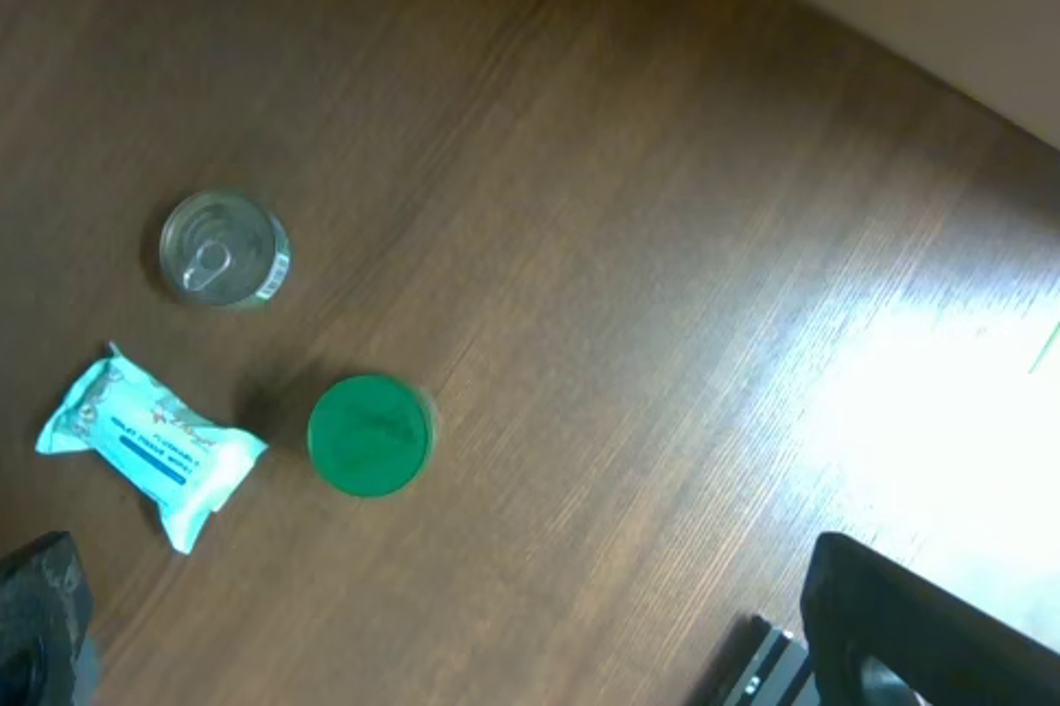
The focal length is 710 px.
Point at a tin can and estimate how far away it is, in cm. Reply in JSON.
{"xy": [224, 245], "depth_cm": 44.6}
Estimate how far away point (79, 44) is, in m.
0.50
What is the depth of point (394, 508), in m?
0.46
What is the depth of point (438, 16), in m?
0.48
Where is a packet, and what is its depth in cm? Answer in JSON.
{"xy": [184, 457], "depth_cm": 43.2}
